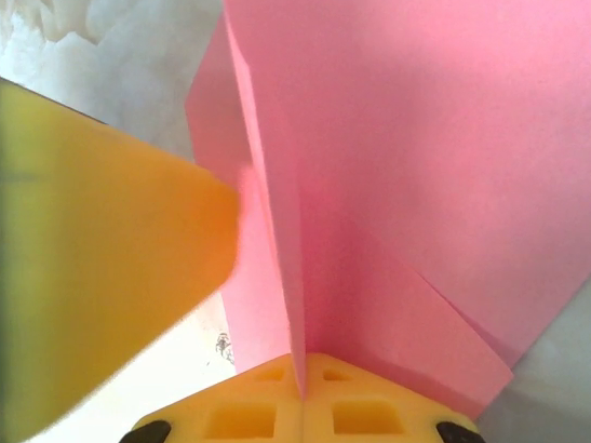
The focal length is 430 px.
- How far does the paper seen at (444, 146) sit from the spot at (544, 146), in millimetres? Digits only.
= 16
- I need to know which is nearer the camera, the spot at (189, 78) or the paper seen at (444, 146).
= paper seen at (444, 146)
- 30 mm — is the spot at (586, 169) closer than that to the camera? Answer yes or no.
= No.
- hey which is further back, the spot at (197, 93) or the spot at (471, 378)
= spot at (197, 93)
